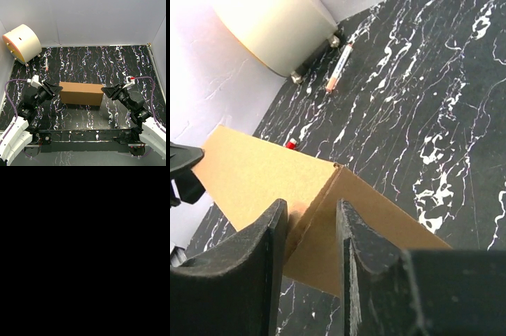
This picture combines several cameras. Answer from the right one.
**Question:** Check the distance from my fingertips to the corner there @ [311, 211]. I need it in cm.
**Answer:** about 0.4 cm

